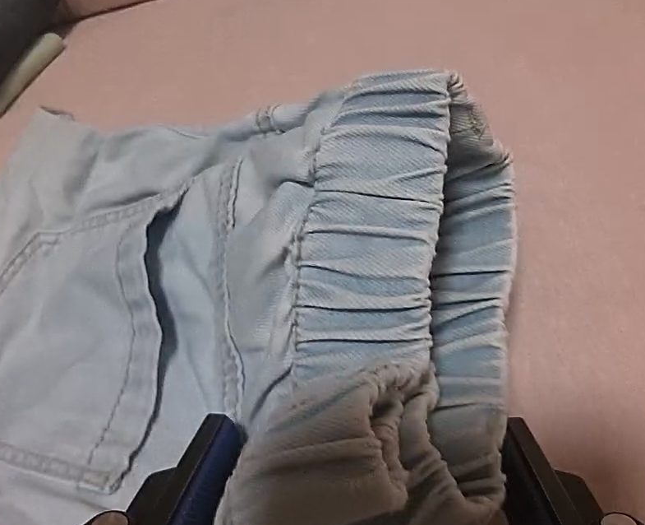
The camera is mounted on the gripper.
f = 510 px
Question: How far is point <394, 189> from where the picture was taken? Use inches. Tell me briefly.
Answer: Point <394, 189> lies at roughly 4.6 in from the camera.

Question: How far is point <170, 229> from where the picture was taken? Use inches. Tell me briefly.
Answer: Point <170, 229> lies at roughly 6.5 in from the camera.

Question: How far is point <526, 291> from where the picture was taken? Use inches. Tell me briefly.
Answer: Point <526, 291> lies at roughly 5.6 in from the camera.

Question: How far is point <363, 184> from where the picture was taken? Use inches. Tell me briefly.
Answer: Point <363, 184> lies at roughly 4.7 in from the camera.

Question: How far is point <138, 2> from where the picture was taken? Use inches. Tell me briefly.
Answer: Point <138, 2> lies at roughly 17.2 in from the camera.

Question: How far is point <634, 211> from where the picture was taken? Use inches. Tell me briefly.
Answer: Point <634, 211> lies at roughly 5.9 in from the camera.

